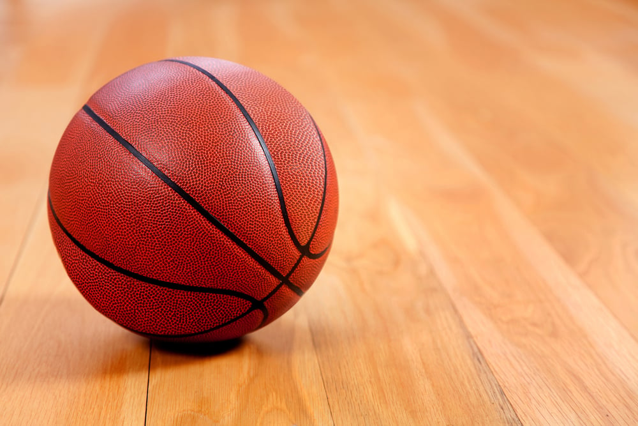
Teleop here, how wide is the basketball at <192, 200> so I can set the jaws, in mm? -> 240 millimeters
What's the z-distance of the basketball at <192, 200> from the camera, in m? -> 0.792 meters
